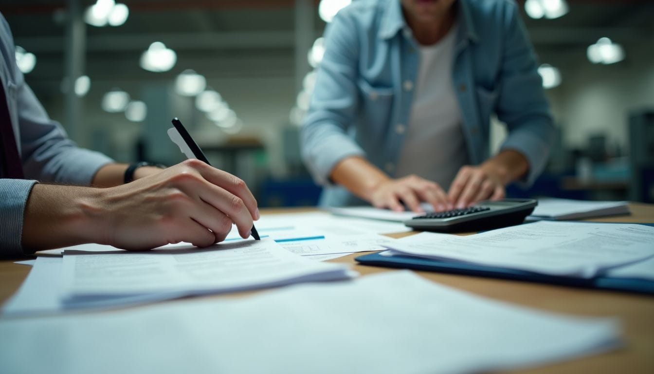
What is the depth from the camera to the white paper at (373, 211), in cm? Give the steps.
Opposite edges: (329, 212), (432, 208)
Real span parallel to the image plane ≈ 24.4 cm
Span in the image = √((432 − 329)² + (212 − 208)²) = 103 px
Focal length ≈ 380 px
Distance = focal length × real span ÷ span in the image = 380 × 24.4 ÷ 103 = 90.0 cm
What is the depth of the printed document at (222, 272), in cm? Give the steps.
Opposite edges: (63, 285), (345, 267)
Real span parallel to the image plane ≈ 26.8 cm
Span in the image = √((345 − 63)² + (285 − 267)²) = 283 px
Distance = focal length × real span ÷ span in the image = 380 × 26.8 ÷ 283 = 36.0 cm
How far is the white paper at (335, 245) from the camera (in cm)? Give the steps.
Opposite edges: (282, 247), (392, 239)
Real span parallel to the image plane ≈ 16.1 cm
Span in the image = √((392 − 282)² + (247 − 239)²) = 110 px
Distance = focal length × real span ÷ span in the image = 380 × 16.1 ÷ 110 = 55.6 cm
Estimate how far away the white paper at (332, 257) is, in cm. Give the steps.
Opposite edges: (306, 257), (354, 253)
Real span parallel to the image plane ≈ 6.0 cm
Span in the image = √((354 − 306)² + (257 − 253)²) = 48 px
Distance = focal length × real span ÷ span in the image = 380 × 6.0 ÷ 48 = 47.5 cm
